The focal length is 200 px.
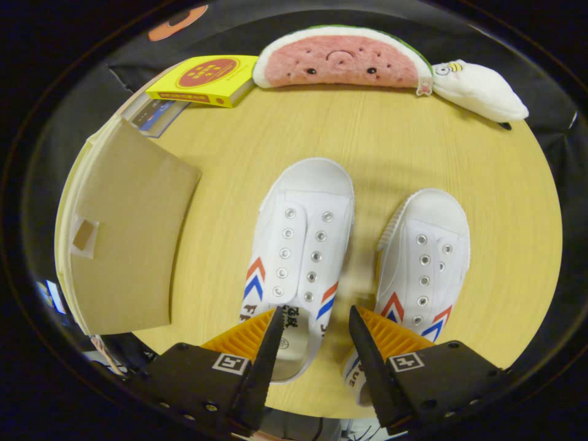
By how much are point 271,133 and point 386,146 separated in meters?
0.154

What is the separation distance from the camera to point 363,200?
0.196 m

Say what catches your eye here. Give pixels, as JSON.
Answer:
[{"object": "watermelon toy", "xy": [342, 58]}, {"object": "storage box", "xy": [124, 233]}, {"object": "white toy", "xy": [479, 92]}, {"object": "yellow box", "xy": [207, 79]}, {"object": "worktop", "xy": [492, 184]}]

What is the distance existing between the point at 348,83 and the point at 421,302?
0.356 m

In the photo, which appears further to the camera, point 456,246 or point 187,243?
point 187,243

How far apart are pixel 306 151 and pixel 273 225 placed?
0.121m

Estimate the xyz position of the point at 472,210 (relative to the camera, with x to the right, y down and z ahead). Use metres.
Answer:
(0.202, -0.016, 0.156)

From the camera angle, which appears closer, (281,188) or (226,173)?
(281,188)

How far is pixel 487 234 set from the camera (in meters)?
0.142

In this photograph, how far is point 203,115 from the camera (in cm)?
30.7

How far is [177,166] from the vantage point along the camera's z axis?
215 millimetres

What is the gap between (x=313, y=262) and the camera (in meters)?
0.152

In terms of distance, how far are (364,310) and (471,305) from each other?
0.140m

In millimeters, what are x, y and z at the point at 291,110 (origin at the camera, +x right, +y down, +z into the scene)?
(-10, -192, 258)

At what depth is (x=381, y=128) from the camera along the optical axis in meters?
0.216

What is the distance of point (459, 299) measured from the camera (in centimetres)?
13.4

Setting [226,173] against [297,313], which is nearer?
[297,313]

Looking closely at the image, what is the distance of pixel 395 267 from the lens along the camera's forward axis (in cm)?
13.4
